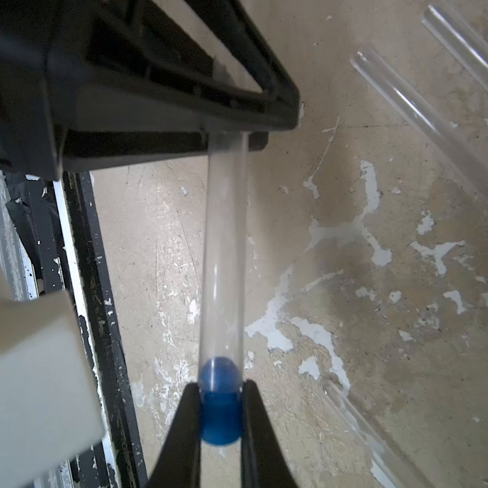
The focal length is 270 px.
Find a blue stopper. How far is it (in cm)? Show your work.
Location: (221, 423)
Opposite edges: (201, 401), (242, 401)
Apparent size = 242 - 201 = 41 px
True size ≈ 1.3 cm
Distance = focal length · true size / apparent size = 270 · 1.3 / 41 = 8.6 cm
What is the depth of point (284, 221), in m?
0.212
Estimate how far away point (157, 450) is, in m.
0.234
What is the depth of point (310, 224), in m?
0.208
